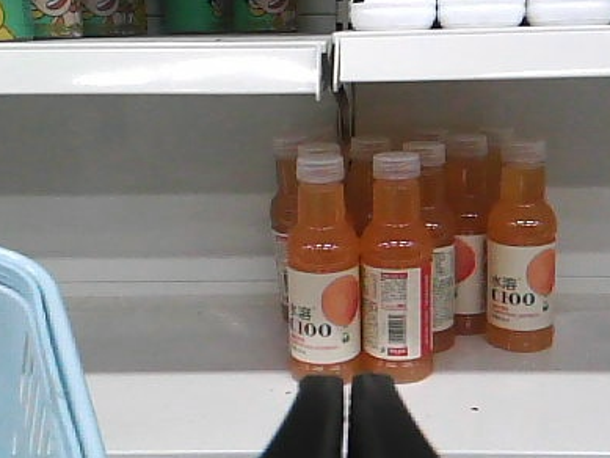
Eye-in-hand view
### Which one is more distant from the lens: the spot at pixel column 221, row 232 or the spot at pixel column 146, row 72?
The spot at pixel column 221, row 232.

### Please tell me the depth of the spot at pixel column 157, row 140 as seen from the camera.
87.0 cm.

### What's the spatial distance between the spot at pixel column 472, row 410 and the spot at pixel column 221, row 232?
38.4 cm.

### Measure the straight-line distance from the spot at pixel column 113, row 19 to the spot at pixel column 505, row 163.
37.8 cm.

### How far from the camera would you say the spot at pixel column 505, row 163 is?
70.2 cm.

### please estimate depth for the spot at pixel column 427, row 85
83.6 cm.

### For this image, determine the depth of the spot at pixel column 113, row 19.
71.4 cm.

